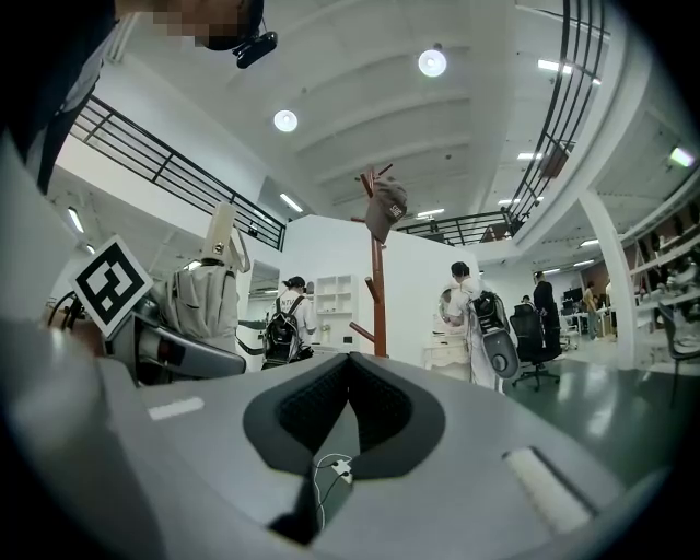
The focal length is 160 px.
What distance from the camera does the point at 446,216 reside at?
5.534 m

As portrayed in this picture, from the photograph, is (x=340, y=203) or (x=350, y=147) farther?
(x=340, y=203)

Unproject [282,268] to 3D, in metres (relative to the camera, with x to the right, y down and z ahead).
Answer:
(-1.549, -0.167, 3.636)

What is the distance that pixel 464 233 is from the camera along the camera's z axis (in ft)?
12.228

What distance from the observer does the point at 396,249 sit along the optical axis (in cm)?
278.4

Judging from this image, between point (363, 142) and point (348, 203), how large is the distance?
2510 millimetres

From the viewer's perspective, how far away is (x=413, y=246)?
268.6 cm

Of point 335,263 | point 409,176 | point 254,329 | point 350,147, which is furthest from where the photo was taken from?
point 409,176

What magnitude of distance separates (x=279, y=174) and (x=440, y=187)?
5.234 meters

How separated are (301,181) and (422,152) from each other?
149.02 inches

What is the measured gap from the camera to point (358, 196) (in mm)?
5790

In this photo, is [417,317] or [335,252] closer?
[417,317]

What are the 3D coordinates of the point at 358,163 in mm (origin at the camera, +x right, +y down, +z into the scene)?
(246, -3435, 4484)

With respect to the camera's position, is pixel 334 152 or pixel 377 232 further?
pixel 334 152

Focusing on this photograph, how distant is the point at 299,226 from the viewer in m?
3.832

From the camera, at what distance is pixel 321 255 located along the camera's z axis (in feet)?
10.860

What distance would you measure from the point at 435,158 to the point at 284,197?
4771 mm

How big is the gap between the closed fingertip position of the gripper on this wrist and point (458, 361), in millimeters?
2317

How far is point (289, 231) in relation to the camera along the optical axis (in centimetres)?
393.9

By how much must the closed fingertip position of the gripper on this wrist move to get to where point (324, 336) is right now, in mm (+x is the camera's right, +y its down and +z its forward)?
(-453, 1025, 2711)

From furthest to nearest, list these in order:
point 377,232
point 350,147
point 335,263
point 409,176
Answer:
point 409,176
point 350,147
point 335,263
point 377,232

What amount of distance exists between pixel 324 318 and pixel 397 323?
1.280 m

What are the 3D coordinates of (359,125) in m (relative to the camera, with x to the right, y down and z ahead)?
(0.236, -3.893, 3.391)

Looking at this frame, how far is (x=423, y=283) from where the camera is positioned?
245.3cm

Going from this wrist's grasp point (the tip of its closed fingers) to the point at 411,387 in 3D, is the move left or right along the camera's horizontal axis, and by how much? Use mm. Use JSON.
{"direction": "right", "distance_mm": 35}

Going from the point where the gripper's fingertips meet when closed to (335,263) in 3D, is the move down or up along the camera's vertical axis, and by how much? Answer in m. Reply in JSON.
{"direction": "up", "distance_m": 0.297}

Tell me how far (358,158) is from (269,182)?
2.714 metres
